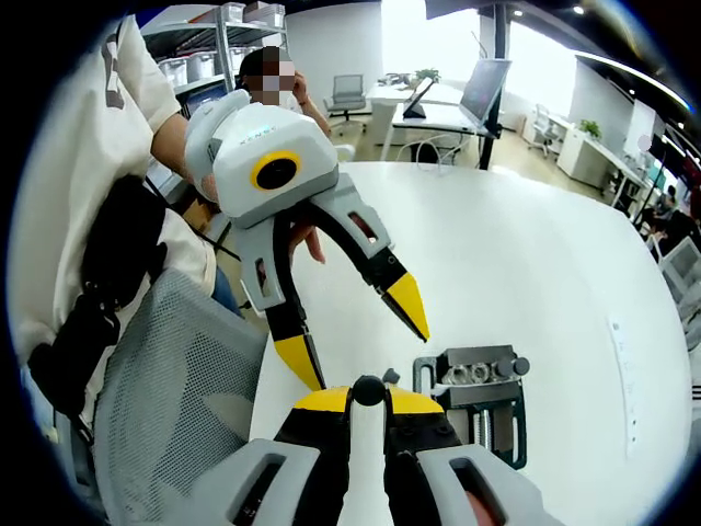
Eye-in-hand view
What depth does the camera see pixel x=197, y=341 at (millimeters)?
210 mm
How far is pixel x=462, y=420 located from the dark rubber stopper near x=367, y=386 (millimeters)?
139 mm
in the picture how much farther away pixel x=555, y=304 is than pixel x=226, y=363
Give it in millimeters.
37 mm
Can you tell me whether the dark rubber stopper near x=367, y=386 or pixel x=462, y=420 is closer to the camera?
the dark rubber stopper near x=367, y=386
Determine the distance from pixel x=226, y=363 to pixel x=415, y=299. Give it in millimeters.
240 mm
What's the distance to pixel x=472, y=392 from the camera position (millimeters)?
186 mm
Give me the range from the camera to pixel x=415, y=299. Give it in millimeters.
154 mm
